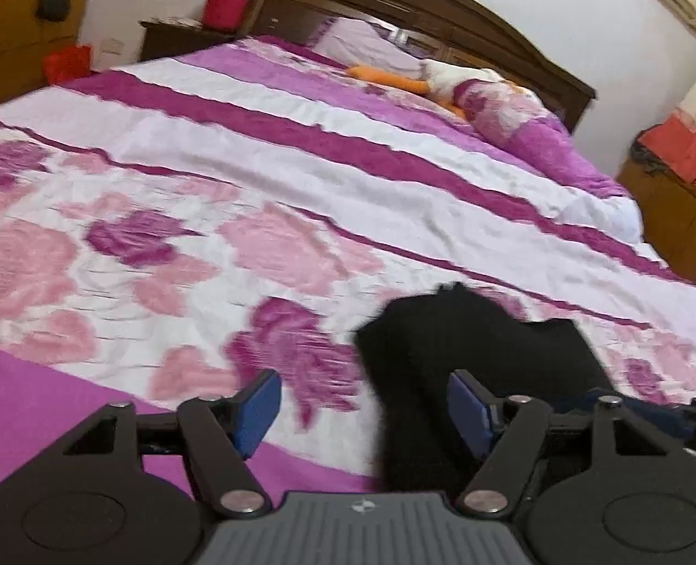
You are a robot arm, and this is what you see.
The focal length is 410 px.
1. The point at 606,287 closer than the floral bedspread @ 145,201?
Nope.
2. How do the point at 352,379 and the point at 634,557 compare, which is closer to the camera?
Looks like the point at 634,557.
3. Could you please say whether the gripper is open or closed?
The gripper is open, with a clear gap between its fingers.
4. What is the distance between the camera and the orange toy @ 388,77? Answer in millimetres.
1520mm, roughly.
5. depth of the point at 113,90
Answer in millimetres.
Around 608mm.
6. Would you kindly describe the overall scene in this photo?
The photo shows a bedroom with a large bed that has a dark wooden headboard and a white, pink and purple bedspread with flowers and stripes. A black cloth lies near the front of the bed, and there are a pillow and some colourful soft items near the headboard. Parts of a black gripper with blue-grey tips are visible along the bottom edge.
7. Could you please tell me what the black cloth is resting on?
The black cloth is resting on the bed's floral bedspread.
